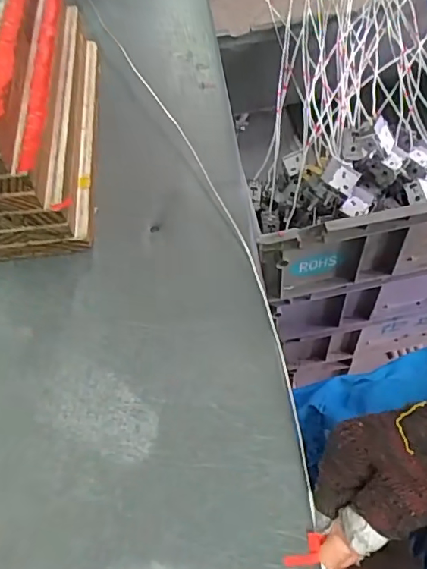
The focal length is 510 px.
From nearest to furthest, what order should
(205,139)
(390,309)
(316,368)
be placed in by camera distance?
(205,139), (390,309), (316,368)

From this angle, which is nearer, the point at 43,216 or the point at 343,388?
the point at 43,216

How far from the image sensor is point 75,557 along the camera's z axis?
290 mm

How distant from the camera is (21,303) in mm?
390

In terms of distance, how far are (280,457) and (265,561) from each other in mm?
60

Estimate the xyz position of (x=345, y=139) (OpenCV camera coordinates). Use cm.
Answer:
(17.2, -18.8, 67.6)

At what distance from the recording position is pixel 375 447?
0.910ft

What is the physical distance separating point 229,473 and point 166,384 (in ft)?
0.24

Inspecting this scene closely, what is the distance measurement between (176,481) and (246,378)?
8.1 centimetres

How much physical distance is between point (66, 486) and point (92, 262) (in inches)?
6.74

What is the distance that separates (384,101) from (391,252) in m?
0.22

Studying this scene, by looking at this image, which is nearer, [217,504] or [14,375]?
[217,504]

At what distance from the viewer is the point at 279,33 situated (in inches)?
31.23

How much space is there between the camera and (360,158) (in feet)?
2.23

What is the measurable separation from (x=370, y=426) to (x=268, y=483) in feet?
0.24

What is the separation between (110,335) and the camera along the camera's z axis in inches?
14.61

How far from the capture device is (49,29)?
43.0cm

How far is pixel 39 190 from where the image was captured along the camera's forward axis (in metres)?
0.36

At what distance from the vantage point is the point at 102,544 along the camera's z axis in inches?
11.51

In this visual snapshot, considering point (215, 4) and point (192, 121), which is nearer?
point (192, 121)

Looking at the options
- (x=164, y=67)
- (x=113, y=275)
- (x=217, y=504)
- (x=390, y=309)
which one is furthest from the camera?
(x=390, y=309)

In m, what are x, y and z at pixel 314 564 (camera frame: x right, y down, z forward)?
(0.057, 0.157, 0.280)

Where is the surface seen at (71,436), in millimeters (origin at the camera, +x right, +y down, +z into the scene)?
(-92, 99, 329)
